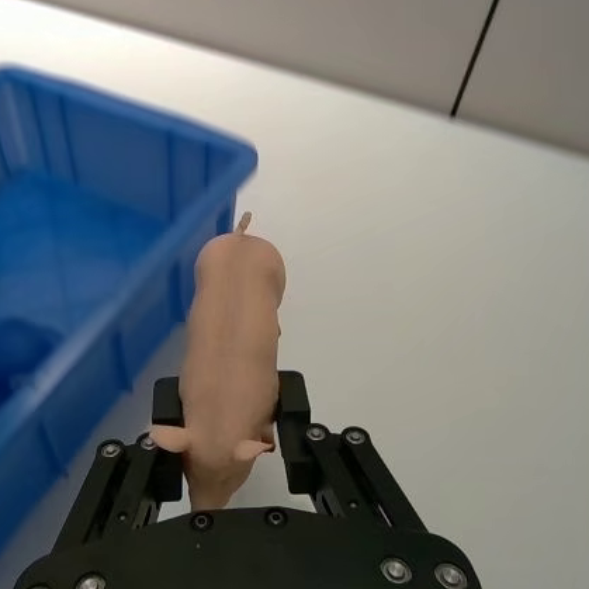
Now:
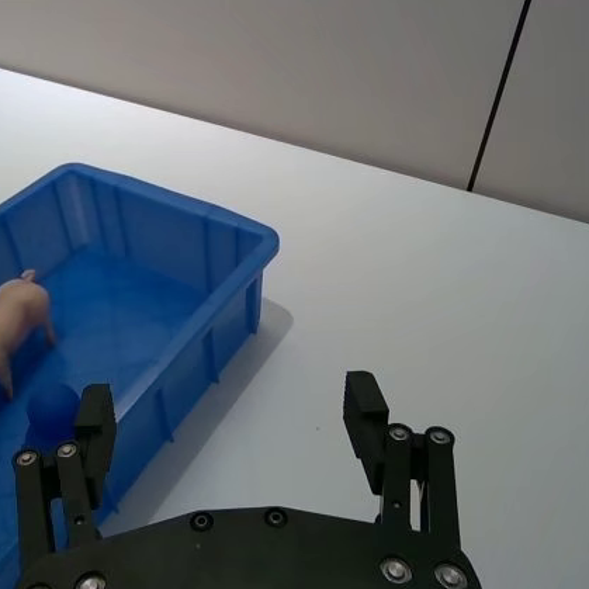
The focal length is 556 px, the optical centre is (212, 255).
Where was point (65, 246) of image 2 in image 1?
[0, 167]
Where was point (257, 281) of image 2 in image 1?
[230, 207]
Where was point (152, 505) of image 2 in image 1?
hidden
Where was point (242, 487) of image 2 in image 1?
hidden
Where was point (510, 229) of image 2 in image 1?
[498, 159]
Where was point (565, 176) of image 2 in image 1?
[558, 102]
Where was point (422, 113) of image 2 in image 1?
[408, 28]
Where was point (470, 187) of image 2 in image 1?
[453, 112]
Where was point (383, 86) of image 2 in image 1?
out of view
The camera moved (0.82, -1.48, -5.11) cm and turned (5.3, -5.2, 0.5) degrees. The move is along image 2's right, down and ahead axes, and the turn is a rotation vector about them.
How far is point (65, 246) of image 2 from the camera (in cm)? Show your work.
In image 1: (0, 167)
Lens distortion: small
Corrected for the turn = (0, 167) rotated by (-5.3, 5.2, -0.5) degrees = (57, 223)
Parallax in y = 223 - 246 = -23 px
Pixels from centre = 223 - 255 = -32 px
Depth = (focal length × move down - pixels from centre × move ahead) / parallax = (556 × (-1.48) - (-32) × (-5.11)) / (-23) = (-822.88 - 163.52) / (-23) = -986.4 / (-23) = 42.9 cm
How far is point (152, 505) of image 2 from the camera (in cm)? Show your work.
In image 1: hidden, so can't triangulate
Depth ≈ 27.9 cm
